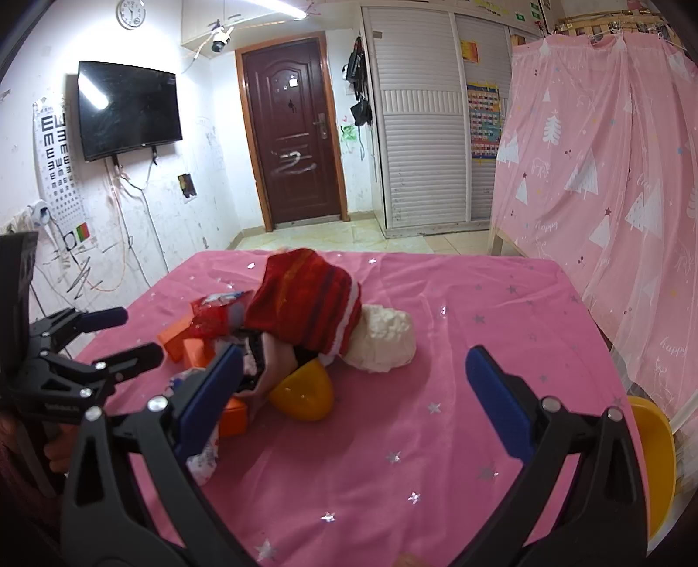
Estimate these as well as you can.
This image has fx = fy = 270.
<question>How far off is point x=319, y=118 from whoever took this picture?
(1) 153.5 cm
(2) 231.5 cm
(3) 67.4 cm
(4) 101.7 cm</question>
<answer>2</answer>
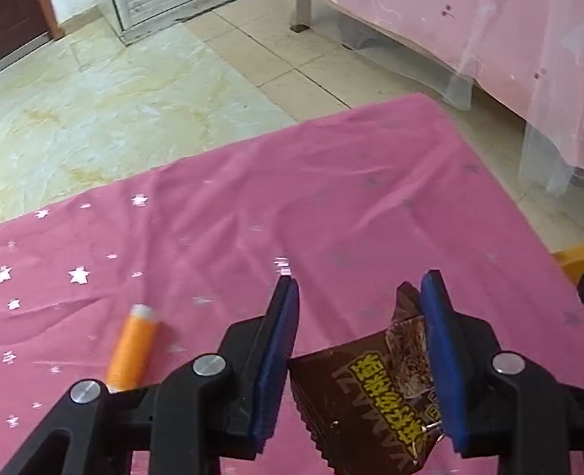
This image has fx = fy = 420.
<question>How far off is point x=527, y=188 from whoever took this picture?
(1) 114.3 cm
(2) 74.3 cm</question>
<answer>1</answer>
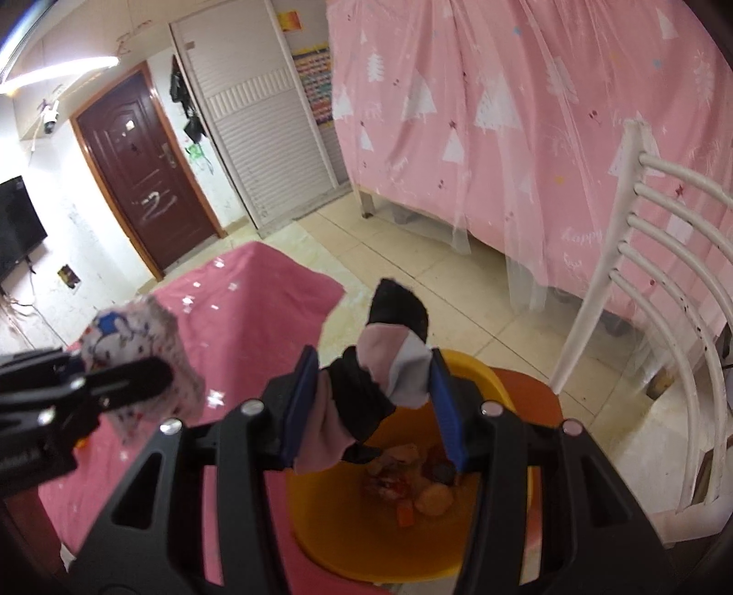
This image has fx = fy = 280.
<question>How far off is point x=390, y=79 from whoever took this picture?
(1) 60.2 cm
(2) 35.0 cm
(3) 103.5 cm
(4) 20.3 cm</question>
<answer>3</answer>
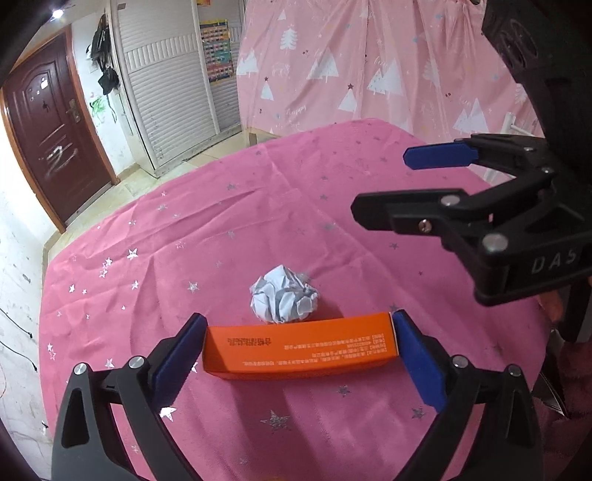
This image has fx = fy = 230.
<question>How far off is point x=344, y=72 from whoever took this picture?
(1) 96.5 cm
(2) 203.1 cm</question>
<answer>1</answer>
